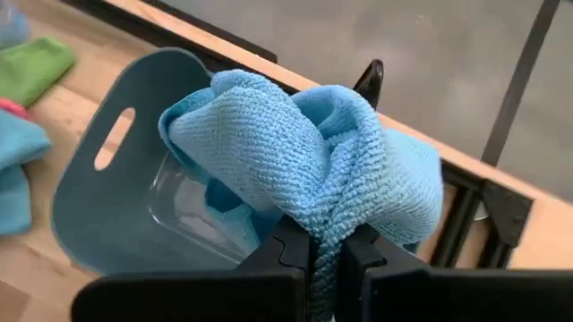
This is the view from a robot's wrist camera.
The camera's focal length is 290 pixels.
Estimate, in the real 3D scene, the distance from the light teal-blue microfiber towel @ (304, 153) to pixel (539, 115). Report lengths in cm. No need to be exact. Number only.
142
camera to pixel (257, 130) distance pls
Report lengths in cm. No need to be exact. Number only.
9
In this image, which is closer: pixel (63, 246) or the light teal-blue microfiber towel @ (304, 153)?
light teal-blue microfiber towel @ (304, 153)
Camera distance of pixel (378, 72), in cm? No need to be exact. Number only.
33
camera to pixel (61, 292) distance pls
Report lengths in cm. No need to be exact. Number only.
32
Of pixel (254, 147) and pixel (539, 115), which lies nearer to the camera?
pixel (254, 147)
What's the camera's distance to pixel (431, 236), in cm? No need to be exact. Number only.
34
